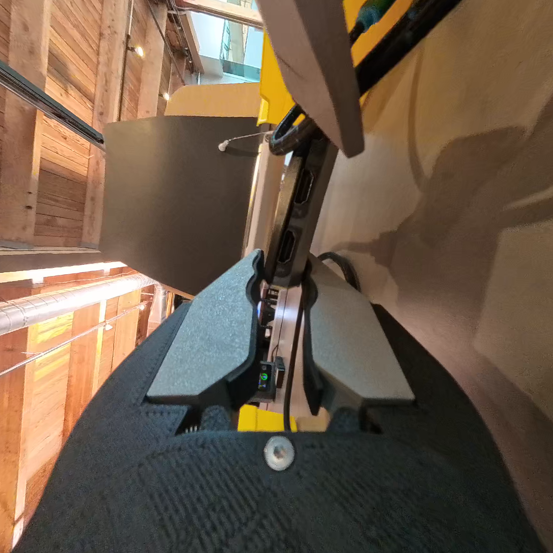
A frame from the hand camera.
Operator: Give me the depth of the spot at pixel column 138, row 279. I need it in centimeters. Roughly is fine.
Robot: 420 cm.
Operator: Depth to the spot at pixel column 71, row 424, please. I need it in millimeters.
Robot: 4131 mm.
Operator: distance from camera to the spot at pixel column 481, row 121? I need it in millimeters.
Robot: 103 mm.
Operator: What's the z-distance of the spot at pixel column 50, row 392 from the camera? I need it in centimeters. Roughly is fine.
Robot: 371 cm.
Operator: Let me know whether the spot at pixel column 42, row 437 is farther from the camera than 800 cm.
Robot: No.
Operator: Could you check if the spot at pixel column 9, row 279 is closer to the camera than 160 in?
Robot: Yes.
